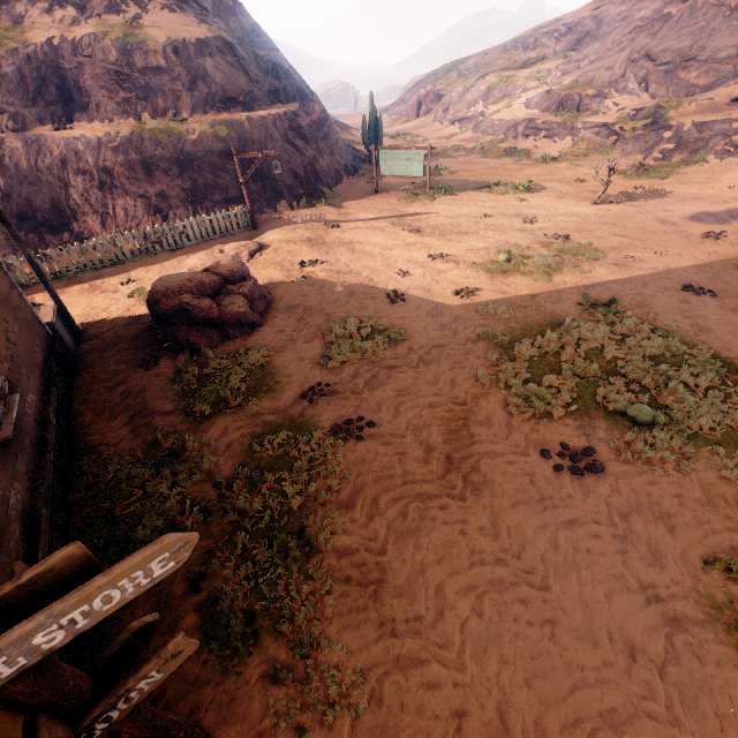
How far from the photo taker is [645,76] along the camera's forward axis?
25.9m

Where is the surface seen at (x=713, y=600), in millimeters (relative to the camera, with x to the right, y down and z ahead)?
(3939, 2646, 4223)

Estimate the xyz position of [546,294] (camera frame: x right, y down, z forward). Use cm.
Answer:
(476, -200, 993)

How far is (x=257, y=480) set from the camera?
5652 mm

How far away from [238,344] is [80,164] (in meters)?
12.2

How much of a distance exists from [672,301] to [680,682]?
8.66 meters

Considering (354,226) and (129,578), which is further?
(354,226)

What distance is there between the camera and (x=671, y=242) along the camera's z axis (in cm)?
1207

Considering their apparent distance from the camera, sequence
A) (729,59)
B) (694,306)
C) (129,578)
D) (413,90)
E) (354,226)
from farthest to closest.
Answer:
(413,90)
(729,59)
(354,226)
(694,306)
(129,578)

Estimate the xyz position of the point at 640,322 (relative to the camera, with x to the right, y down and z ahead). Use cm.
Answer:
(638, -110, 867)

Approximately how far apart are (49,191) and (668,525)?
67.6 ft

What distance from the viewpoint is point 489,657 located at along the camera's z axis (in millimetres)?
3889

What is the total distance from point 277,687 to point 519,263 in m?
11.7

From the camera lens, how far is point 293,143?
61.8 feet

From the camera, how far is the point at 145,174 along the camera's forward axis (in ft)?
49.0

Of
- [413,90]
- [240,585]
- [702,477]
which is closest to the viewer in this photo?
[240,585]

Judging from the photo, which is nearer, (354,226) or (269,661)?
(269,661)

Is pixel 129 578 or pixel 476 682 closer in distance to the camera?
pixel 129 578

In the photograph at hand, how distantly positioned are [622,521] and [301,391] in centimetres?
557

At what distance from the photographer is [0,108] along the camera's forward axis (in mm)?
15992

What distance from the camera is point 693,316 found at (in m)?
8.75

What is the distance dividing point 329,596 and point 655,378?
6.91 meters

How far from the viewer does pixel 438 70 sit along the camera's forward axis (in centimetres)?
5238
